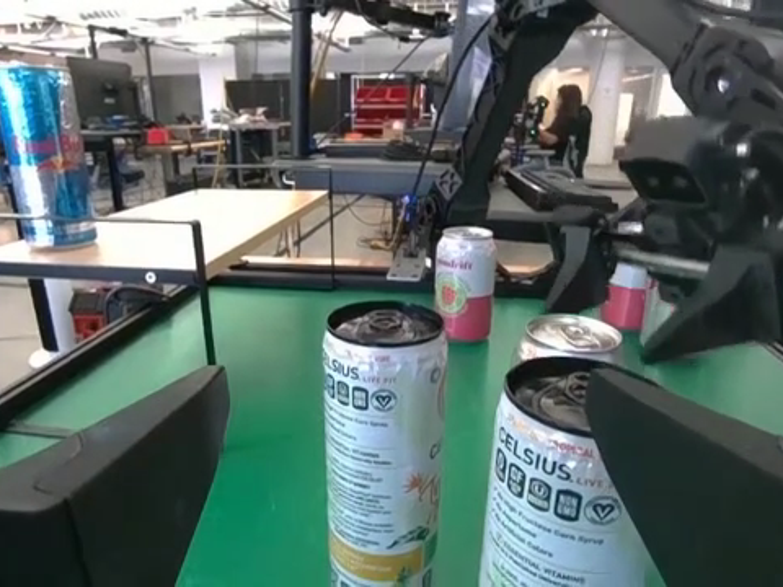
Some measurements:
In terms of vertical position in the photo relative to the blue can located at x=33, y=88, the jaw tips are further down.
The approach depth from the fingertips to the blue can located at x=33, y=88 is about 31 cm.
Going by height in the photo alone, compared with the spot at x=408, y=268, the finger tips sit lower.
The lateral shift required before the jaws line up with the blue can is 25 cm left.
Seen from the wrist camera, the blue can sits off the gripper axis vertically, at 7 cm up.
